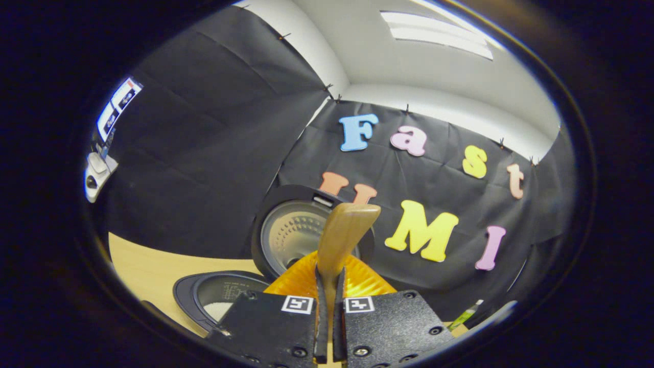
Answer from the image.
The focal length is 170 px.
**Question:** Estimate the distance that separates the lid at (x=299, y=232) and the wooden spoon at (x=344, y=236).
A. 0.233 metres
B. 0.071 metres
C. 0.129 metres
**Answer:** A

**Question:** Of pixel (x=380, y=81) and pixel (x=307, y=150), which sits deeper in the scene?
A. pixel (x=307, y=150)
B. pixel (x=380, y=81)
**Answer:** B

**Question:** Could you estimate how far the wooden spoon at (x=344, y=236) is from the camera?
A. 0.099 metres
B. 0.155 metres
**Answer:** A

